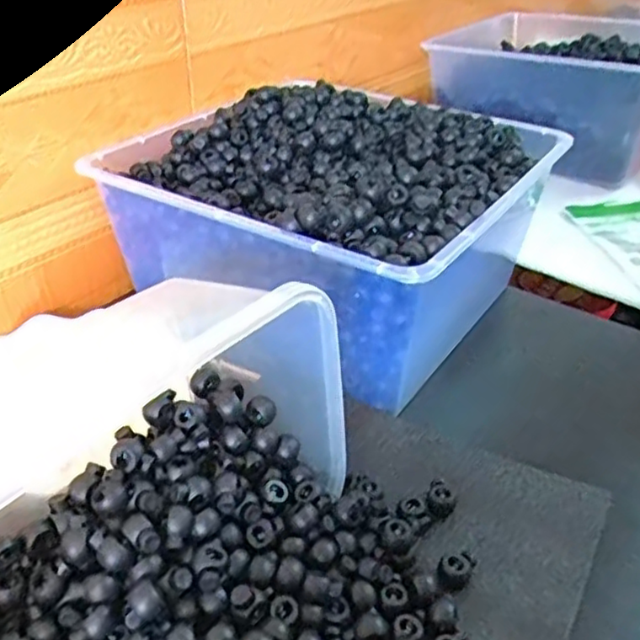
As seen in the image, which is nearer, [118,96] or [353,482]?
[353,482]

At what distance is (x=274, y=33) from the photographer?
0.661m

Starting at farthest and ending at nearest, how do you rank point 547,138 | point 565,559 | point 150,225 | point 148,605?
1. point 547,138
2. point 150,225
3. point 565,559
4. point 148,605

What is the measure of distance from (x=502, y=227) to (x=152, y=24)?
350 mm

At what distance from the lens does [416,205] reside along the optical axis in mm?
447

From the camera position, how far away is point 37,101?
48.7cm

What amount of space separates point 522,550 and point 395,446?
10.2cm

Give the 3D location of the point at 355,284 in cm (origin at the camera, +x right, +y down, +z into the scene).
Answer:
(2.2, -2.2, 41.8)

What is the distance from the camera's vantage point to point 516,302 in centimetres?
63.6

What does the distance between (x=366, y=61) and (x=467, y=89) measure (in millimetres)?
129

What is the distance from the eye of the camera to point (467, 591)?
36.1 centimetres

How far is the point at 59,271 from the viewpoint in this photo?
21.76 inches

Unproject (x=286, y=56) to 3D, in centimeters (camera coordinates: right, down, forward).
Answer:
(-3.4, -26.9, 68.7)

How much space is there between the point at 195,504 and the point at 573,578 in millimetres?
210

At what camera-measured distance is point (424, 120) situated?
58.6cm

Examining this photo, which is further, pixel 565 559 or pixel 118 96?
pixel 118 96

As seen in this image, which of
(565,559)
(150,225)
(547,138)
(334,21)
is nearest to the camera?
(565,559)

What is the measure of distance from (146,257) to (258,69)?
24.8cm

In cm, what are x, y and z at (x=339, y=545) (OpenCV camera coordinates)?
(1.1, 12.2, 36.5)

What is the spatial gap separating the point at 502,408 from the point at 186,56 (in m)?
0.395

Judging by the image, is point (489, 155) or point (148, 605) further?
point (489, 155)

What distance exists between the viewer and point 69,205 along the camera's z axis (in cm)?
53.0

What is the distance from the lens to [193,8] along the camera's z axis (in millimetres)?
569
